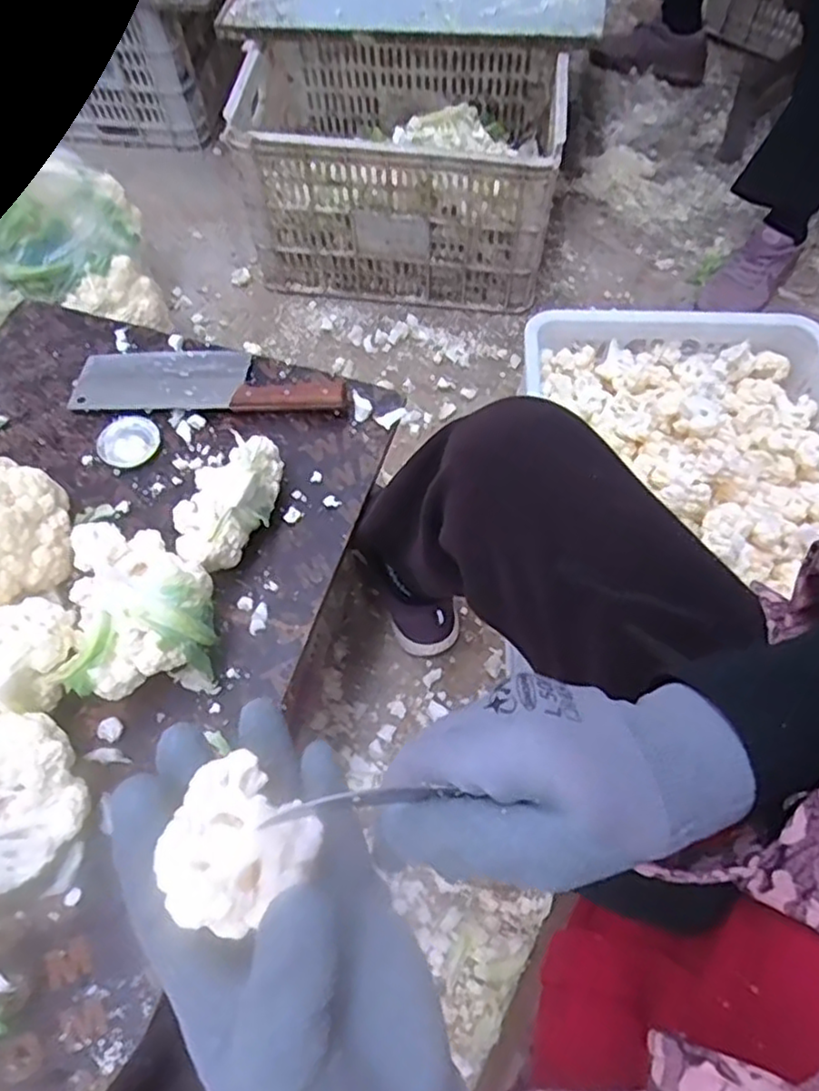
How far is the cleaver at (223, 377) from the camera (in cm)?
79.5
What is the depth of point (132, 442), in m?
0.763
